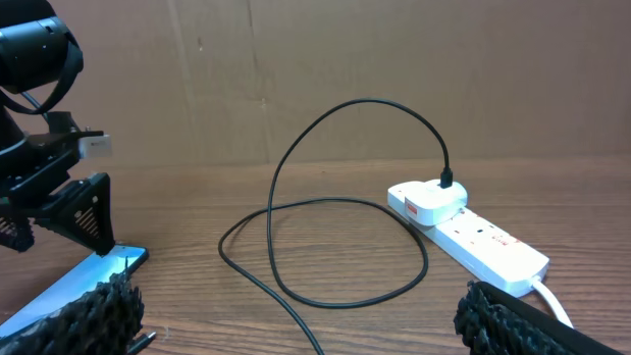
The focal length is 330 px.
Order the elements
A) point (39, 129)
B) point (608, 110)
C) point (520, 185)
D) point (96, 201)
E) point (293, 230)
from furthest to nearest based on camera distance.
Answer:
point (39, 129)
point (608, 110)
point (520, 185)
point (293, 230)
point (96, 201)

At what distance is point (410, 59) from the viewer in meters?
0.554

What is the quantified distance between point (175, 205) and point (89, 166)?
33.7 centimetres

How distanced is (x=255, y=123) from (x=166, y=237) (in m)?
0.272

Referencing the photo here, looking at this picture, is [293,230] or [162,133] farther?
[162,133]

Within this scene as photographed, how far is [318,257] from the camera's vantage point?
0.391 m

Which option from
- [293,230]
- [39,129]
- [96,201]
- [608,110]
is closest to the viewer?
[96,201]

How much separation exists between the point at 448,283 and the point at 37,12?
0.450 meters

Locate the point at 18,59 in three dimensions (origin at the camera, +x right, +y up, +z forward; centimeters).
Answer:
(-23.9, 9.5, 25.9)

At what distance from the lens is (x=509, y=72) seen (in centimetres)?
54.6

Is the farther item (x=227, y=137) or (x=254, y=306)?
(x=227, y=137)

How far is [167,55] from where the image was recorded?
59.2 cm

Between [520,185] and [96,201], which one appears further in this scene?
[520,185]

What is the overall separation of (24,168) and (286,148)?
418 mm

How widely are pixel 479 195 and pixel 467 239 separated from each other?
153mm

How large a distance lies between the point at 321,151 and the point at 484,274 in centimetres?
37.5

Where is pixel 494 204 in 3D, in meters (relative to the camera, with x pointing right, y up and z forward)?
(0.249, -0.037, 0.464)

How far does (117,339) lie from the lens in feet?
0.268

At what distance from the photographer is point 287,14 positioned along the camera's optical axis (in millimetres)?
545

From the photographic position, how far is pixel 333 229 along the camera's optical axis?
44.0 centimetres

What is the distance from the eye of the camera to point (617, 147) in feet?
1.895

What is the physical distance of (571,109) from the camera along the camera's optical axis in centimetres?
55.9

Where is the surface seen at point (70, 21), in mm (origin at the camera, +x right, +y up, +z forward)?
(-446, 283, 585)
